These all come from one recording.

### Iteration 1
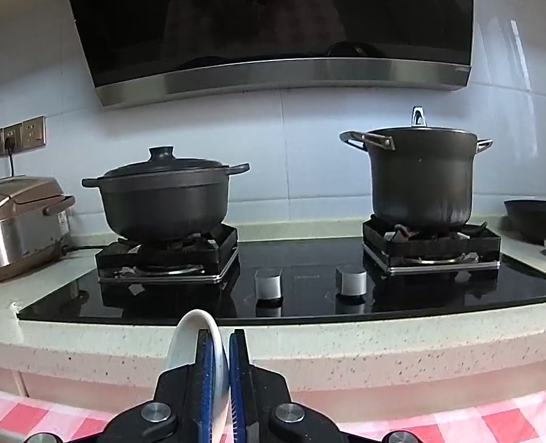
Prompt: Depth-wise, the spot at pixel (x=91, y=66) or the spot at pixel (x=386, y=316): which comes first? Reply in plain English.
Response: The spot at pixel (x=386, y=316), by the look of it.

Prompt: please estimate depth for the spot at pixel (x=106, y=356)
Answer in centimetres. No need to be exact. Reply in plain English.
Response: The spot at pixel (x=106, y=356) sits about 32 cm away.

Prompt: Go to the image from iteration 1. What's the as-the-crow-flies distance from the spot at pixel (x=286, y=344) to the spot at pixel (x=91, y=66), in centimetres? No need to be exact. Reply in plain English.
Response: roughly 76 cm


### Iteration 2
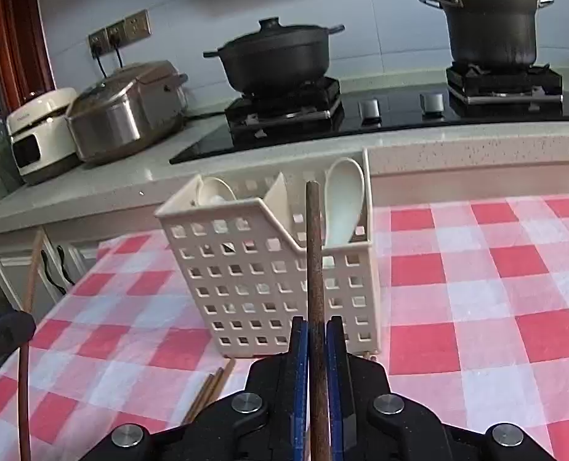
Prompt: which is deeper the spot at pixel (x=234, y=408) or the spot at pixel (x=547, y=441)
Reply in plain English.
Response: That's the spot at pixel (x=547, y=441).


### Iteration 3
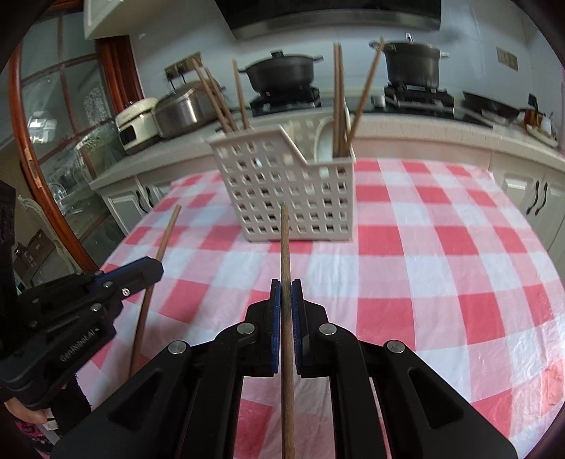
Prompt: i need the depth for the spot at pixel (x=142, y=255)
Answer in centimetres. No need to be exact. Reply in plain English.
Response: It's about 33 cm away.

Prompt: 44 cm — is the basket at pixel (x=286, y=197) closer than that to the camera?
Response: Yes

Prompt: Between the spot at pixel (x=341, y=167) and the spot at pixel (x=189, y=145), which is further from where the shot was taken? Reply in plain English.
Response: It's the spot at pixel (x=189, y=145).


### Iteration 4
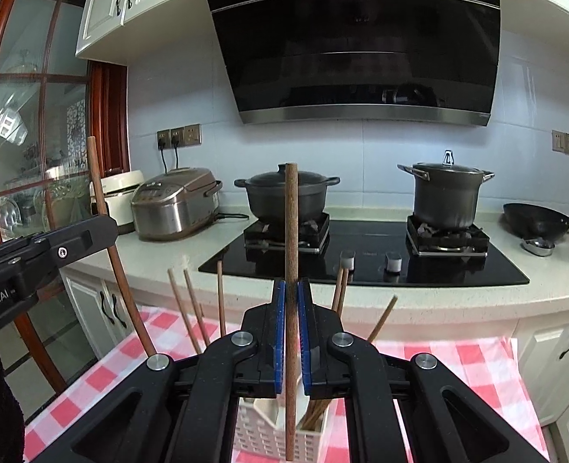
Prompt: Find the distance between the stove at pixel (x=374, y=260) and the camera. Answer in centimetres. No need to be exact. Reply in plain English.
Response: 62 cm or so.

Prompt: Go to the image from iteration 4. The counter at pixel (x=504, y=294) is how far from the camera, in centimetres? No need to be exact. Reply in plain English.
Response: It's 40 cm away.

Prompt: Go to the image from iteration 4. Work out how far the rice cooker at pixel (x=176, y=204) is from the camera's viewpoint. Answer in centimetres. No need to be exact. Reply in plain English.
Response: It's about 81 cm away.

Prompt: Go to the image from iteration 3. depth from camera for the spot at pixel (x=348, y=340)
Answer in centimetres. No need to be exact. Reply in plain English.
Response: I'd estimate 7 cm.

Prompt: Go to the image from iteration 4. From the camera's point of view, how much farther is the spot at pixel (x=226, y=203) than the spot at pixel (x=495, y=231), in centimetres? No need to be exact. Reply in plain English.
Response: Roughly 42 cm.

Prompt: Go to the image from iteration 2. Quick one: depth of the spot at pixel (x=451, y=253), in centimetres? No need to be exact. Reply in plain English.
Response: Looks like 39 cm.

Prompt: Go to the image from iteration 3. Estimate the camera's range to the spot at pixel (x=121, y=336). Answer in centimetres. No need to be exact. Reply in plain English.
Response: Depth: 20 cm.

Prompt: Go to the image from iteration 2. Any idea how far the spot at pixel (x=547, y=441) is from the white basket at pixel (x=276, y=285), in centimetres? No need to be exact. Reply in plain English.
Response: Straight line: 22 cm.

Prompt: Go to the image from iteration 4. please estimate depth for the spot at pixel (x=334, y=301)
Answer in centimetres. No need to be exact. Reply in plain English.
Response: Around 28 cm.

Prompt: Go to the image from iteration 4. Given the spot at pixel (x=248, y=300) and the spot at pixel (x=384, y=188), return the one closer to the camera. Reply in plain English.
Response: Looks like the spot at pixel (x=248, y=300).

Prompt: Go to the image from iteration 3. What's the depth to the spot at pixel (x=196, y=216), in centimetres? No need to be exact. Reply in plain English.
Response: 39 cm.

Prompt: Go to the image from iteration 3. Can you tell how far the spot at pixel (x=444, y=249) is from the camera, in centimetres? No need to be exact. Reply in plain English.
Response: Around 22 cm.

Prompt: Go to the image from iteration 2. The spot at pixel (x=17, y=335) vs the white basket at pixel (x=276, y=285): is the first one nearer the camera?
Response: Yes

